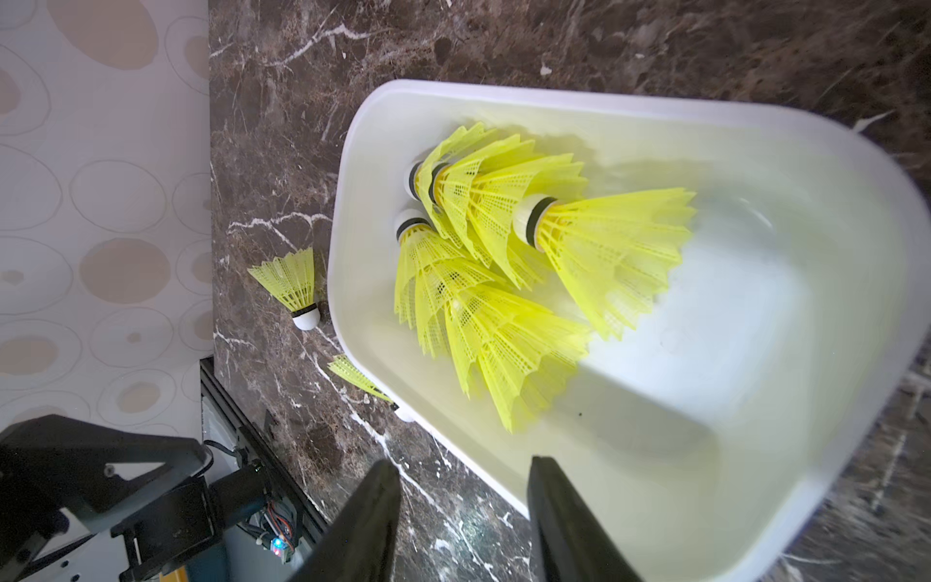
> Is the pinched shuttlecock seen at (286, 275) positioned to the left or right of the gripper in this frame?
left
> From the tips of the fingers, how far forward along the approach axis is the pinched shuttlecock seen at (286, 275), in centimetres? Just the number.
23.5
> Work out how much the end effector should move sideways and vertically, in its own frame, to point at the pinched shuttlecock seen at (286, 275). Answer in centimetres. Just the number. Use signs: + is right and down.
[-18.1, 4.7]
